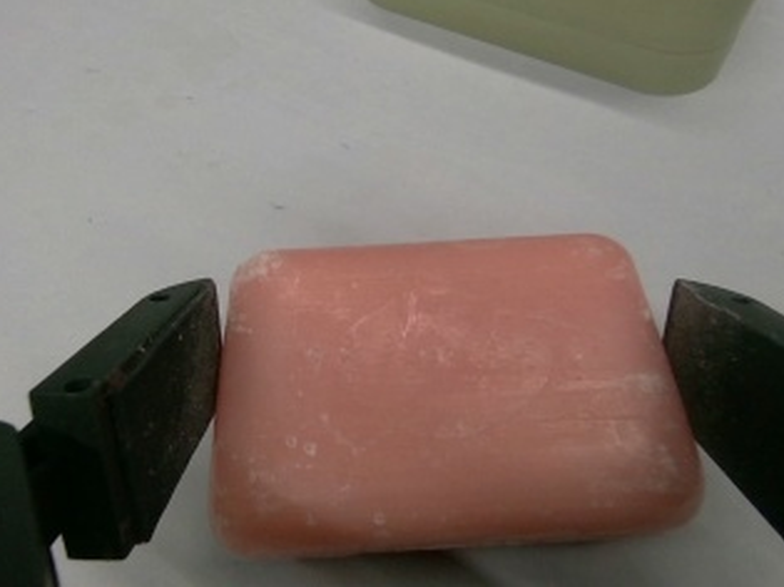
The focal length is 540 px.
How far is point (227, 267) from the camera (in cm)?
13.4
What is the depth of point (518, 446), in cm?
7.3
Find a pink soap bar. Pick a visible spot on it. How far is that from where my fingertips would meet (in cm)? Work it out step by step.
Where the fingertips would meet: pixel (437, 319), depth ~ 11.2 cm
Pink soap bar: pixel (449, 409), depth ~ 7.6 cm
Ahead = object depth - fingertip depth = 7.6 - 11.2 = -3.6 cm
Right of the fingertips ~ -0.1 cm
Down from the fingertips ~ 1.0 cm
Total distance = sqrt(ahead**2 + right**2 + down**2) = sqrt((-3.6)**2 + (-0.1)**2 + 1.0**2) = 3.7 cm
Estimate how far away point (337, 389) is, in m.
0.078
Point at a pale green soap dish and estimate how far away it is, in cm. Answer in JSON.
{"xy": [645, 38], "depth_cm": 14.9}
